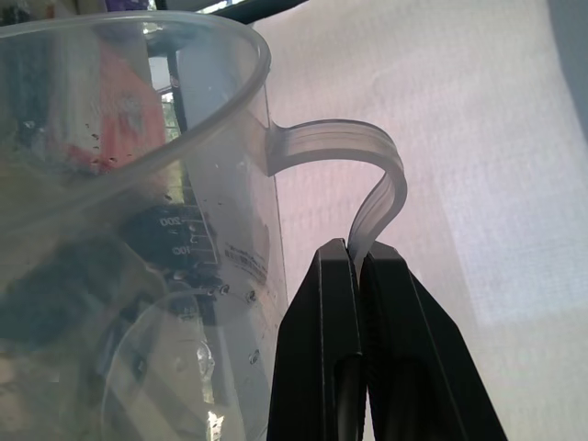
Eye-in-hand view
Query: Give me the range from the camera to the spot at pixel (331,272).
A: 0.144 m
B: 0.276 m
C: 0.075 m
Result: C
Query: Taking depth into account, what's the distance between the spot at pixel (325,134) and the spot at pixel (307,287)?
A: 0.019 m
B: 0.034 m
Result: B
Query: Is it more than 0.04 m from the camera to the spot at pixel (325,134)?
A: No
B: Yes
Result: B
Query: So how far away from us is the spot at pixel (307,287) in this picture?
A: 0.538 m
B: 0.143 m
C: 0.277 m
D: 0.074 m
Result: D
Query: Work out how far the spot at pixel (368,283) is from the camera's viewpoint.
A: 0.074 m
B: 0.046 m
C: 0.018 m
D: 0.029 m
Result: A
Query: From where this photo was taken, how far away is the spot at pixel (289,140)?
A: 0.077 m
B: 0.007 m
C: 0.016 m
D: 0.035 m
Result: A
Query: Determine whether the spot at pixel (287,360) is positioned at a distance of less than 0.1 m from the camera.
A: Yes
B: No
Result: A
